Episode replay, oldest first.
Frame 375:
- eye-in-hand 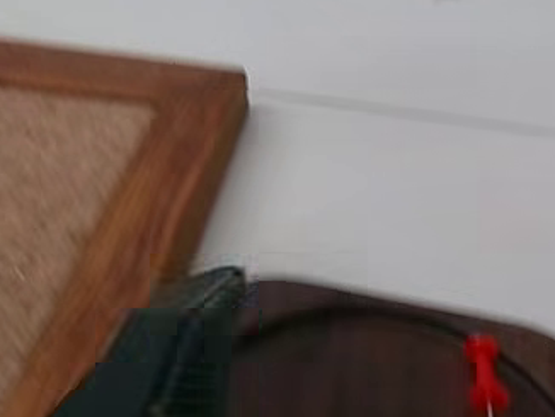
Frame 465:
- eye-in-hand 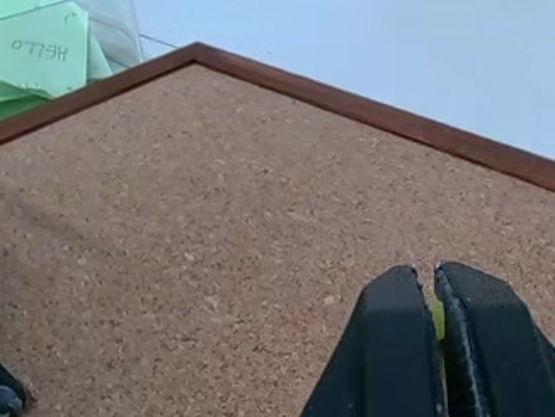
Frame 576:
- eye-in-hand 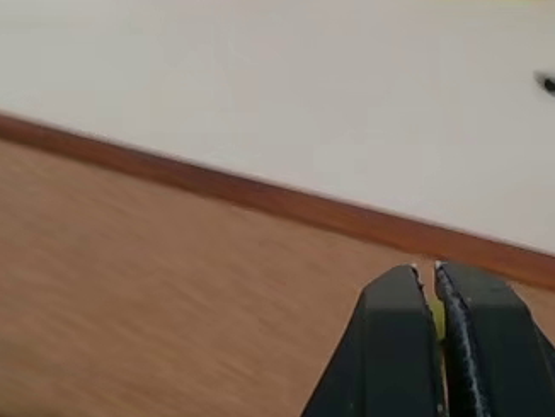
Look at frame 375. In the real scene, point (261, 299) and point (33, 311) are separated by 0.046 metres, point to point.
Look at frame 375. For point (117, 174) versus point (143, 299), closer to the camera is point (143, 299).
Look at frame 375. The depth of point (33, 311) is 0.140 metres.
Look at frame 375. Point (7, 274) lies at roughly 0.147 metres from the camera.
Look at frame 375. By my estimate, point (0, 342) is 0.136 metres from the camera.
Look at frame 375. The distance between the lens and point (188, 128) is 0.175 metres.
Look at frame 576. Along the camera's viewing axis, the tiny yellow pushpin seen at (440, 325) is 0.080 metres out.
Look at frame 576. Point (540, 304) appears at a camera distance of 0.235 metres.
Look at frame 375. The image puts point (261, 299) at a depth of 0.142 metres.
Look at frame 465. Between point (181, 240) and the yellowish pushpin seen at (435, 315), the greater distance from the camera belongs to point (181, 240).
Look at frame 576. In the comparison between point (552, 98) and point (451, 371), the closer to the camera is point (451, 371).
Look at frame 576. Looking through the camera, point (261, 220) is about 0.288 metres away.
